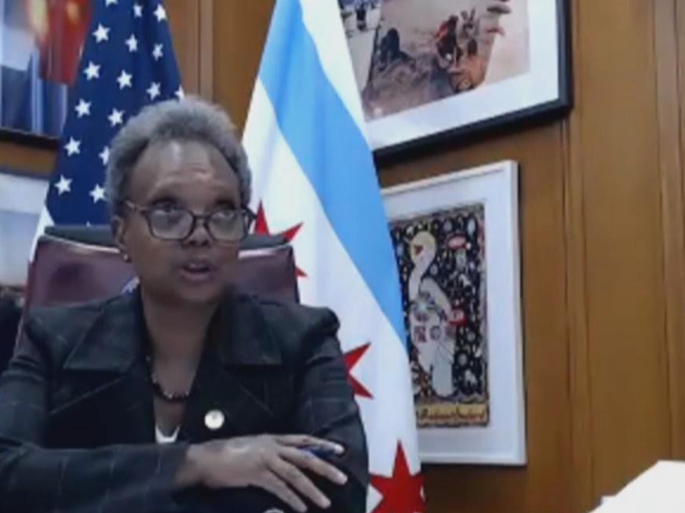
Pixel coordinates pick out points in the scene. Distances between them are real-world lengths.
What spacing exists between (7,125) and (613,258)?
1549 mm

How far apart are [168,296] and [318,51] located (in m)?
1.14

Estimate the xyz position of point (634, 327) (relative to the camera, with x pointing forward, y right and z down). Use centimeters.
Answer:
(230, 61, 15)

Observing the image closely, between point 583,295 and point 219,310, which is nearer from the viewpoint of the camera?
point 219,310

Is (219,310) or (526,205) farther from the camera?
(526,205)

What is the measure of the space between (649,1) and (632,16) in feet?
0.16

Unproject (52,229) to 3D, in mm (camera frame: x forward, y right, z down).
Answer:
(2086, -548, -51)

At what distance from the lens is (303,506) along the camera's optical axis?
136 cm

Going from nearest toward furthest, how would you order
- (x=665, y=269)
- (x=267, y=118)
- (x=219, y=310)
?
1. (x=219, y=310)
2. (x=665, y=269)
3. (x=267, y=118)

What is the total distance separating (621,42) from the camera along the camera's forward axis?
2.41 metres

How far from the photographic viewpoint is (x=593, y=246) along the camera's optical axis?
7.92ft

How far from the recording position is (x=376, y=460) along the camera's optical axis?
2.44 m

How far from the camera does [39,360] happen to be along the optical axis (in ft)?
5.50

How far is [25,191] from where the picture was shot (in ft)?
9.28

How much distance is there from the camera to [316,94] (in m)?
2.68

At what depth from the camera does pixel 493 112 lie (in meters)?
2.63

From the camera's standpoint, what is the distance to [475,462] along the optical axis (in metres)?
2.58

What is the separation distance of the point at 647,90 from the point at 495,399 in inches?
30.1

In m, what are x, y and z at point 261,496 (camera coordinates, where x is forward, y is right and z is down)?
(1.37, -0.10, 0.30)

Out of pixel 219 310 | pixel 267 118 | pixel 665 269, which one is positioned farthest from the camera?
pixel 267 118

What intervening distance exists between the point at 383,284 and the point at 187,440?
0.96m

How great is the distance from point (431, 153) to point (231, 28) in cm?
91

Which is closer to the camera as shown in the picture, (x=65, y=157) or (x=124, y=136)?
(x=124, y=136)
